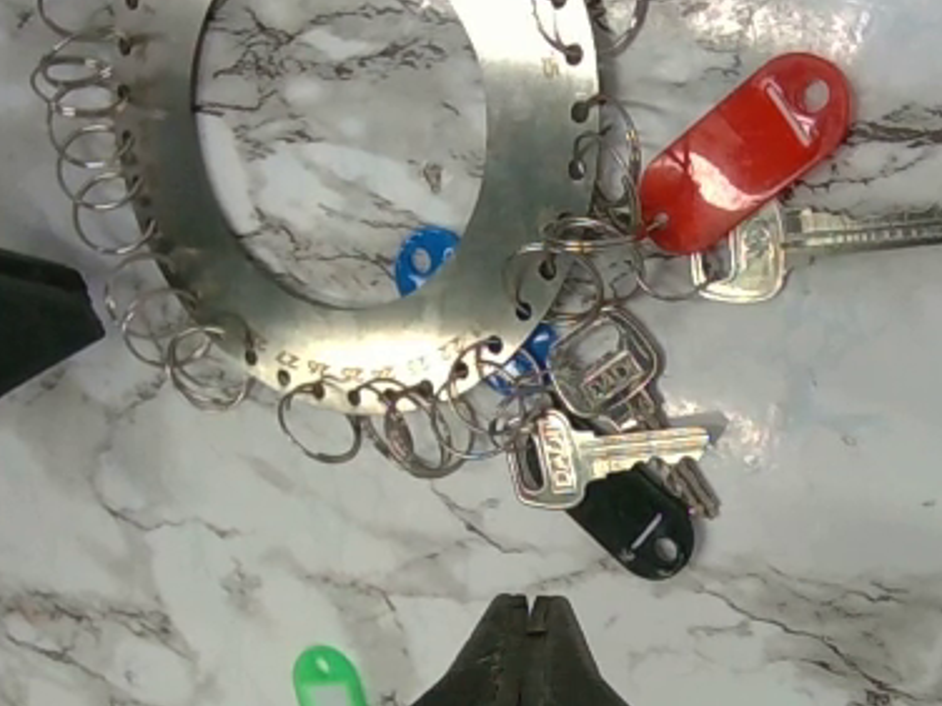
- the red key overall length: 2 inches
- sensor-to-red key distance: 8 inches
